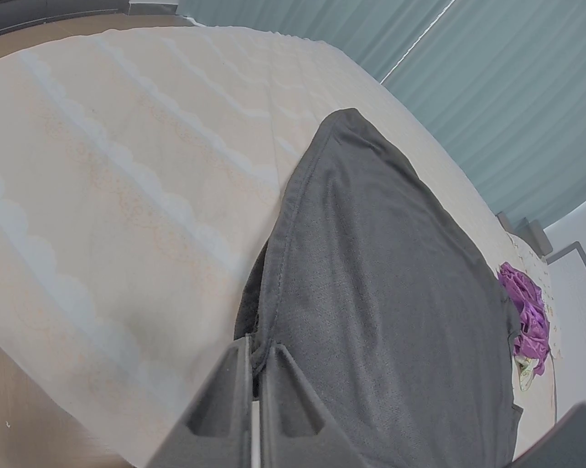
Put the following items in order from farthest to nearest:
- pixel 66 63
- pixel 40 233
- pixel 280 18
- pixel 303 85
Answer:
1. pixel 280 18
2. pixel 303 85
3. pixel 66 63
4. pixel 40 233

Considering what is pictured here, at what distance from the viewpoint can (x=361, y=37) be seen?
1.165m

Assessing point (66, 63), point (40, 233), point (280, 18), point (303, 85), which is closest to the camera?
point (40, 233)

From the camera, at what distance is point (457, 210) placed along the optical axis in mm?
557

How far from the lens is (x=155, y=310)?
3.86 inches

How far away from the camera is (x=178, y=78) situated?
7.45 inches

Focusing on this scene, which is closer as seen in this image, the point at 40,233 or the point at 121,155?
the point at 40,233

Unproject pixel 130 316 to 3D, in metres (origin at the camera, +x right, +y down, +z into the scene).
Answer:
(-0.073, 0.039, 0.090)

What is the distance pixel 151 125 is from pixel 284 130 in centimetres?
14.2

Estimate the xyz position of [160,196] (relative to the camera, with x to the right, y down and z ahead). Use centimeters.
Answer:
(-7.9, -2.2, 12.7)

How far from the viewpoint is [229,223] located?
14.8cm

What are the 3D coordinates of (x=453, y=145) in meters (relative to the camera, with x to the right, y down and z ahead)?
(1.082, -0.563, 1.381)

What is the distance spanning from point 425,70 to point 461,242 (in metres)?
1.345

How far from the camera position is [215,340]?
10.8 cm

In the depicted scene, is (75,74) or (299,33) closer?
(75,74)

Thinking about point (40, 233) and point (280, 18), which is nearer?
point (40, 233)

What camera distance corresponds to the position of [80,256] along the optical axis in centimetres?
8.5

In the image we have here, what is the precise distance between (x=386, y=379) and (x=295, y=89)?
0.373 metres

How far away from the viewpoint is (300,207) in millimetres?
176

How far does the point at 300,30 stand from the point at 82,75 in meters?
1.676

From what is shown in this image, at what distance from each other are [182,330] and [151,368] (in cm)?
2.3

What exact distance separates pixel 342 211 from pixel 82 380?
206mm

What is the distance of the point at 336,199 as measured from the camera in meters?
0.209
